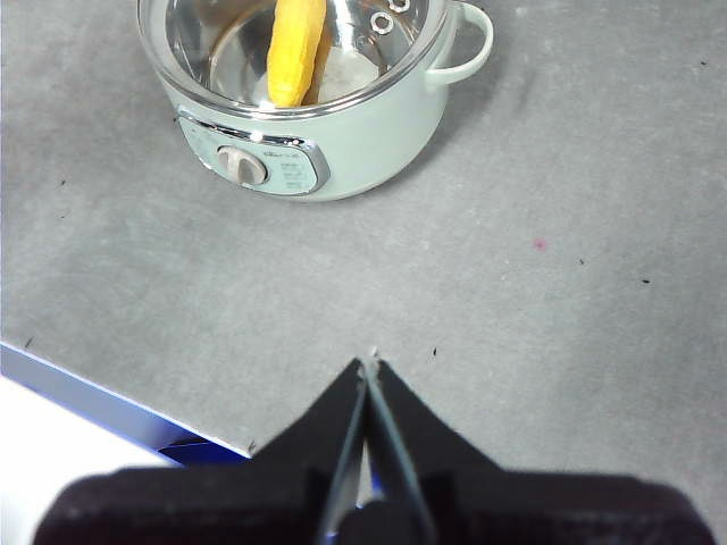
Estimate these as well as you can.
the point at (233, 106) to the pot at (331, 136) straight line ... 2.7 in.
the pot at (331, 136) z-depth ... 14.4 in.
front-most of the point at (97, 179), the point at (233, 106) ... The point at (233, 106).
